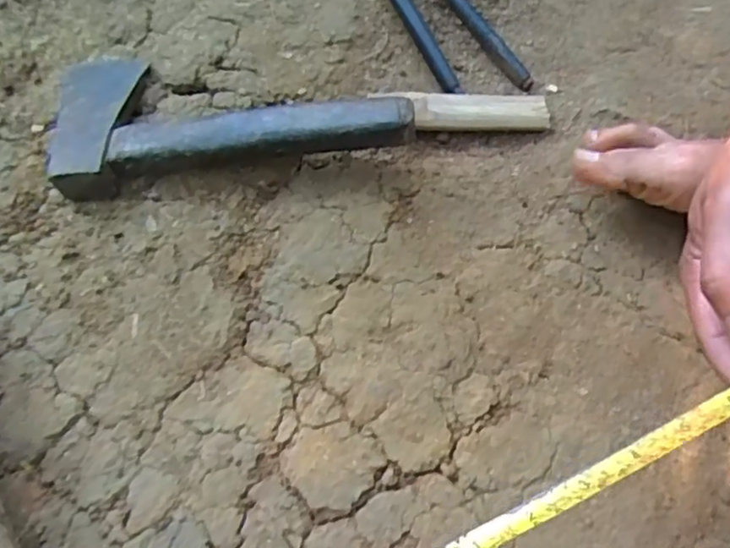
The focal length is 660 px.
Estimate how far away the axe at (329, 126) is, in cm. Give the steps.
Endpoints: (55, 126), (550, 126)
True size: about 37.3 cm
Apparent size = 550 - 55 = 495 px
Depth = focal length * true size / apparent size = 660 * 37.3 / 495 = 49.7 cm
